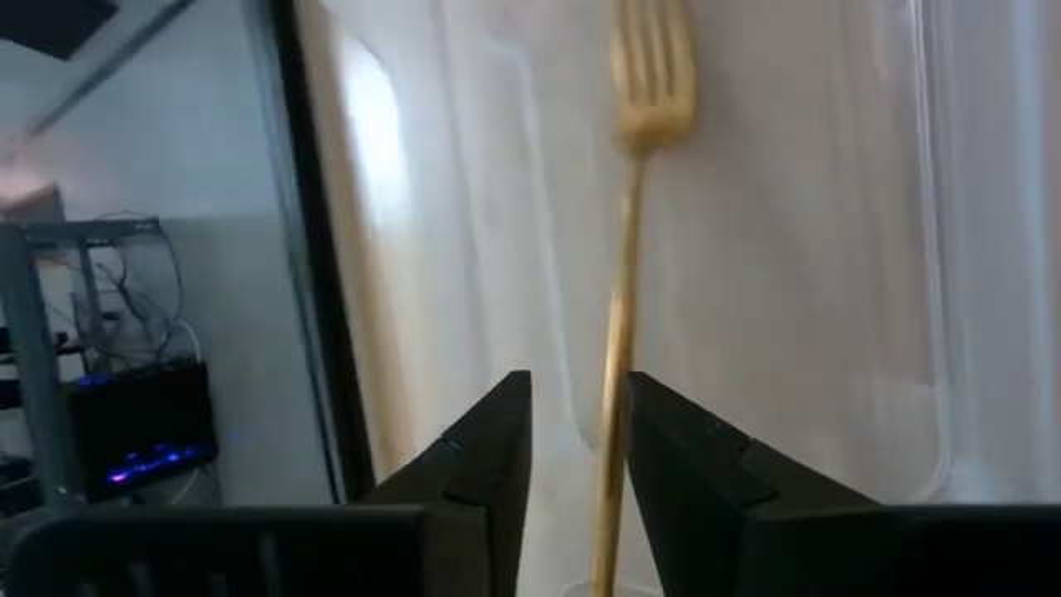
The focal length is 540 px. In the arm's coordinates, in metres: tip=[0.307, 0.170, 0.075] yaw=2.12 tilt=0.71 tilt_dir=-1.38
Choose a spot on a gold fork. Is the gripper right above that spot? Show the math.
Gold fork: at (654, 58)
Where the gripper would land: (724, 338)
Error right in the image ≈ -0.020 m
Error up in the image ≈ 0.087 m
Image right, in the arm's axes = (cos(yaw), sin(yaw)) = (cos(2.12), sin(2.12)) = (-0.522, 0.853)
Image up, in the arm's axes = (-sin(yaw), cos(yaw)) = (-0.853, -0.522)
Move = error right × image right + error up × image up = -0.020 × (-0.522, 0.853) + 0.087 × (-0.853, -0.522) = (-0.064, -0.062) m
New position = tip + move = (0.307, 0.170) + (-0.064, -0.062) = (0.243, 0.108) m
Length of the move = √((-0.064)² + (-0.062)²) = 0.089 m
Lined up (within 0.02 m)? 0.089 ≥ 0.02, so no
